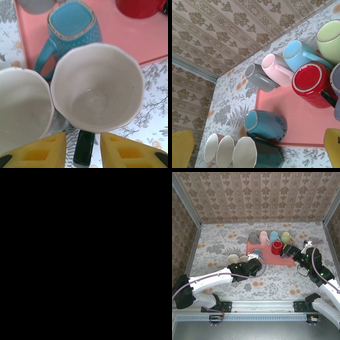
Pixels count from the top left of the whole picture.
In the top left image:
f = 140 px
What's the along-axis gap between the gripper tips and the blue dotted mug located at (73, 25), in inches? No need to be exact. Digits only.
4
